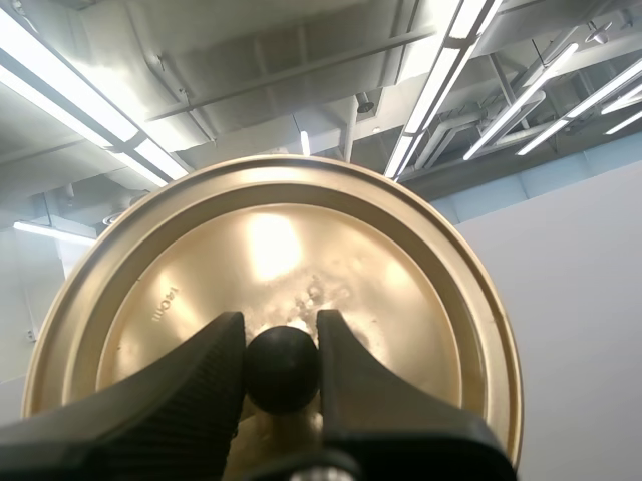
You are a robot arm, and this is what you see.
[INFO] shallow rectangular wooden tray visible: nope
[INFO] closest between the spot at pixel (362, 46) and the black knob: black knob
